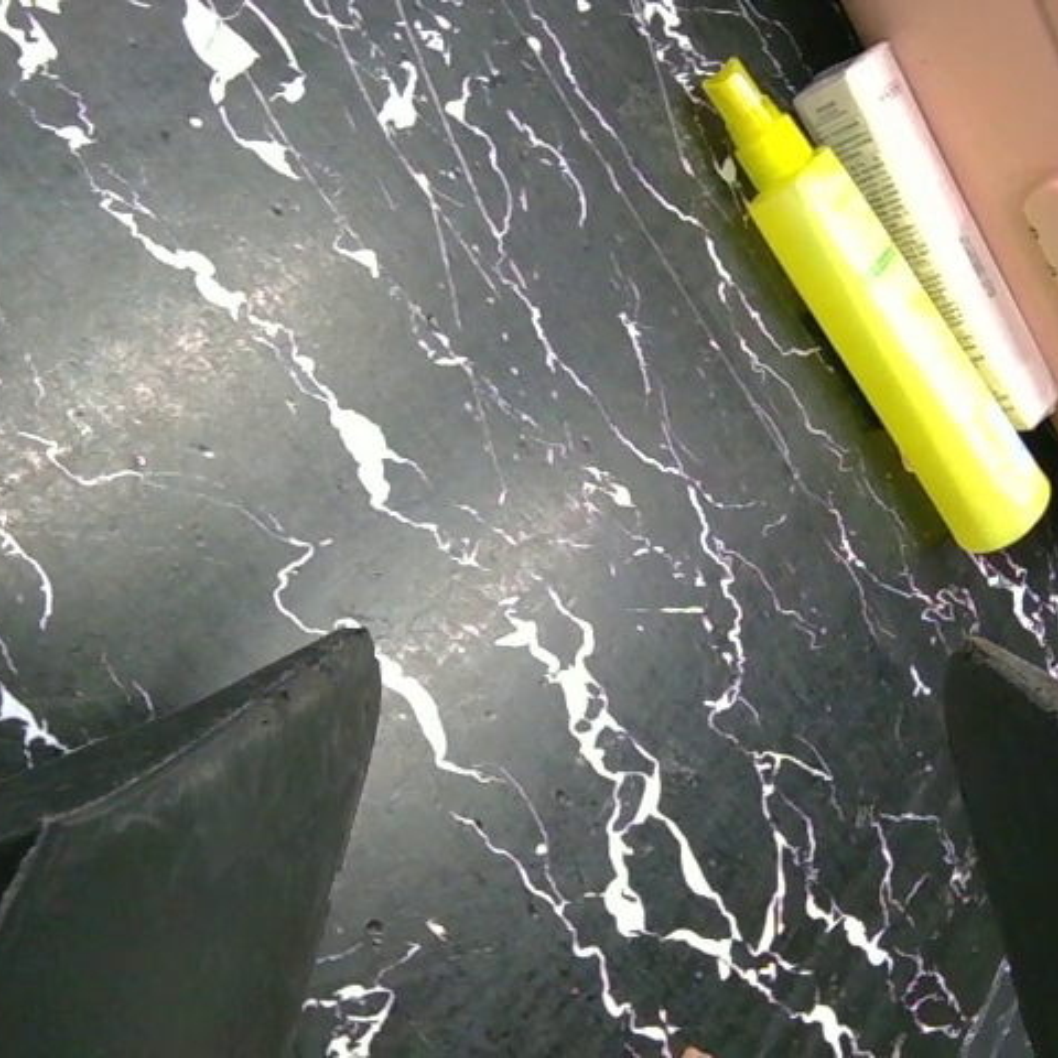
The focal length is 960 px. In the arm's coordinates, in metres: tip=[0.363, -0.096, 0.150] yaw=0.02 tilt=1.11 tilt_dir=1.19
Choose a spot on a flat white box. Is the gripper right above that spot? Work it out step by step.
Flat white box: pixel (924, 219)
Spot straight below the gripper: (353, 640)
Offset right in the picture: about 0.202 m
Offset up in the picture: about 0.158 m
Picture right, in the arm's axes = (cos(yaw), sin(yaw)) = (cos(0.02), sin(0.02)) = (1.000, 0.020)
Picture up, in the arm's axes = (-sin(yaw), cos(yaw)) = (-0.020, 1.000)
Move = offset right * picture right + offset up * picture up = 0.202 * (1.000, 0.020) + 0.158 * (-0.020, 1.000) = (0.199, 0.162) m
Goal = tip + move = (0.363, -0.096) + (0.199, 0.162) = (0.562, 0.066) m
Distance to move = sqrt(0.199^2 + 0.162^2) = 0.257 m
Lined up (within 0.02 m)? 0.257 >= 0.02, so no
